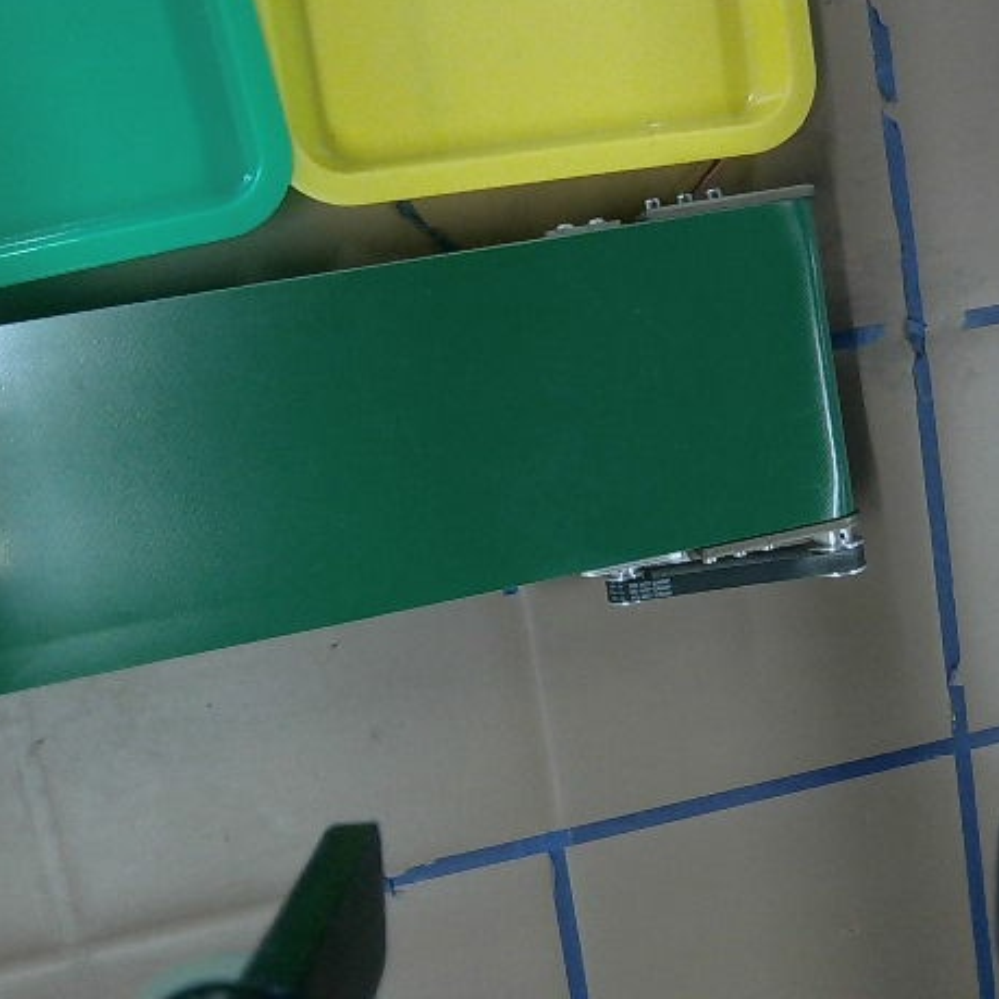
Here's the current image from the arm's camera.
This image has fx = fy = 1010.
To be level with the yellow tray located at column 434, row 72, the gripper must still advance 0.35 meters.
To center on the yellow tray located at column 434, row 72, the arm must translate left.
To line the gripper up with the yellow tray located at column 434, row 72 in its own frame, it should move 0.10 meters to the left and 0.22 meters up.
